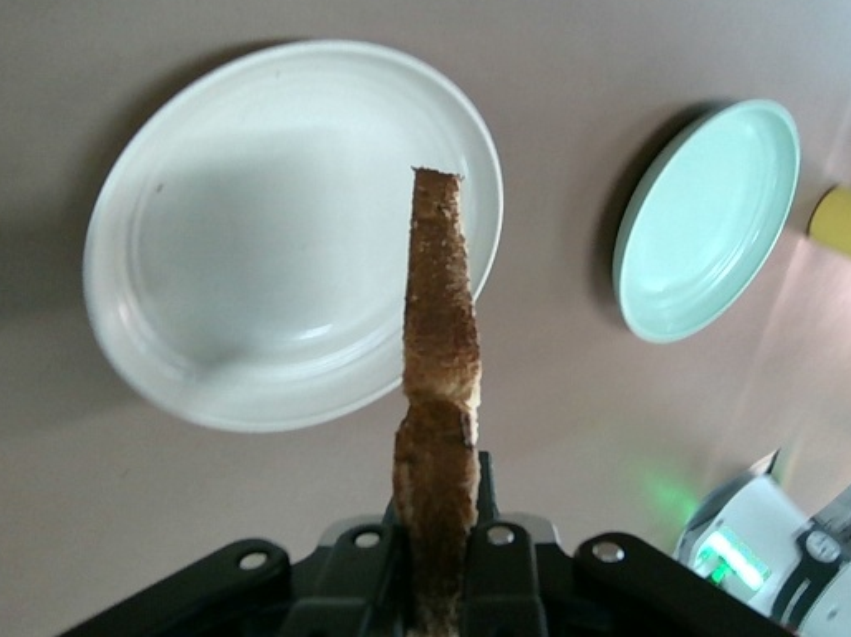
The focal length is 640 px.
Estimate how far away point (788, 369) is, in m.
0.79
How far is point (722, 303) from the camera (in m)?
0.55
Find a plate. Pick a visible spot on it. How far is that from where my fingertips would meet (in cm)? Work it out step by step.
Where the fingertips would meet: at (450, 489), depth ~ 16.4 cm
Plate: at (247, 244), depth ~ 28.7 cm
Ahead = object depth - fingertip depth = 28.7 - 16.4 = 12.3 cm
Right of the fingertips ~ -9.9 cm
Down from the fingertips ~ -6.4 cm
Distance = sqrt(ahead**2 + right**2 + down**2) = sqrt(12.3**2 + (-9.9)**2 + (-6.4)**2) = 17.0 cm
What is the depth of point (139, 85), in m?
0.25
